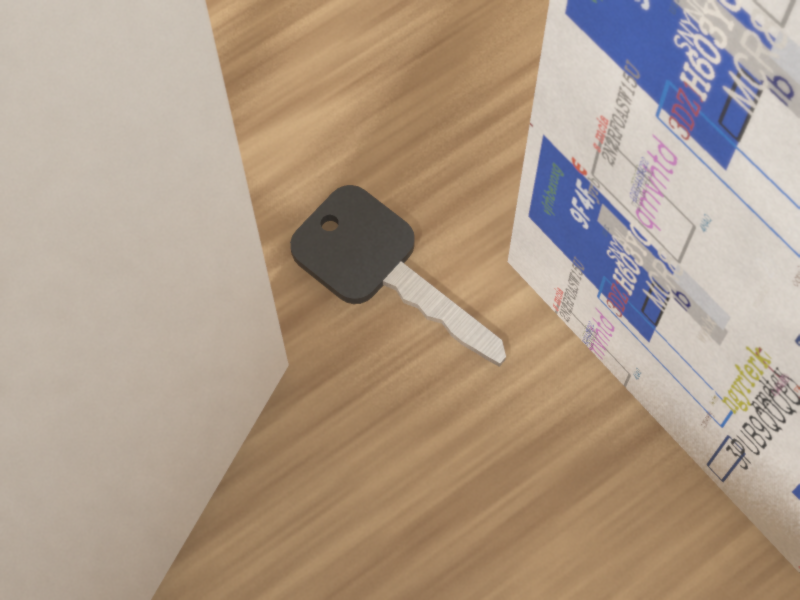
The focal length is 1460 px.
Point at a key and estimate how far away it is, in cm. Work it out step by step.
Location: (378, 263)
Opposite edges: (313, 212), (501, 362)
Apparent span = √((501 − 313)² + (362 − 212)²) = 241 px
Actual span ≈ 5.3 cm
Distance = focal length × actual span / apparent span = 1460 × 5.3 / 241 = 32.1 cm
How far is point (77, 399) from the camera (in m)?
0.203
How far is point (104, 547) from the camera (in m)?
0.246
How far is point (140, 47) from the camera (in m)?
0.170
